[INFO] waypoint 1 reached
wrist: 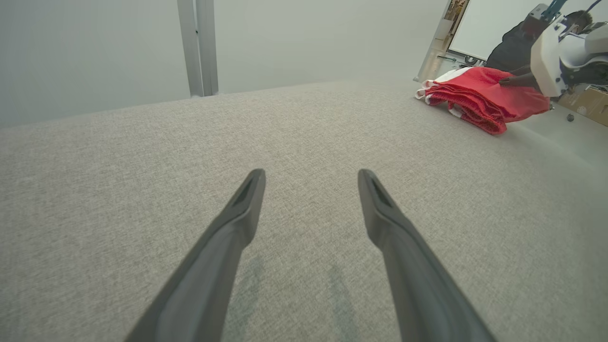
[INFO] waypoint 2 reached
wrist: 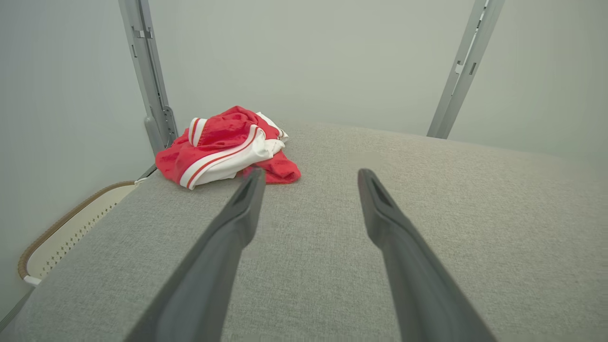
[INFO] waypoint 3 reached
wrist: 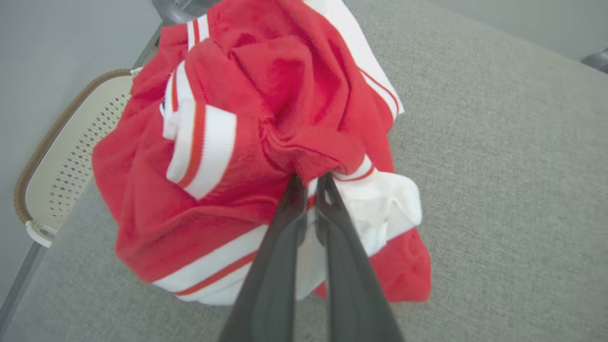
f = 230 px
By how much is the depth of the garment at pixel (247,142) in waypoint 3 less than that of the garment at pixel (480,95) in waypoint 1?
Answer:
10 inches
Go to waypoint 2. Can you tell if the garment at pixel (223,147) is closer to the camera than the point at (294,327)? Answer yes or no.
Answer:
No
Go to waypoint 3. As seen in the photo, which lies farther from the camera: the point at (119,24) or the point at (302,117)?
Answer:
The point at (119,24)
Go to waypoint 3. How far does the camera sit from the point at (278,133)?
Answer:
4 inches
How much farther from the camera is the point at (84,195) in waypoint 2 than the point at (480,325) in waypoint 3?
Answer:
17 inches
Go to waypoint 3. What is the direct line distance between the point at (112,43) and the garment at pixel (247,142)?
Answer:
21 inches
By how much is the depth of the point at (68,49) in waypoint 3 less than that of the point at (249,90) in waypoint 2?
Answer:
18 inches
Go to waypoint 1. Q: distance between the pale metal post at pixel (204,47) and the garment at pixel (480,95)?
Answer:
23 inches
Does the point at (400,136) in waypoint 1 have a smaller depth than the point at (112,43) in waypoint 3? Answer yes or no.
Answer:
Yes
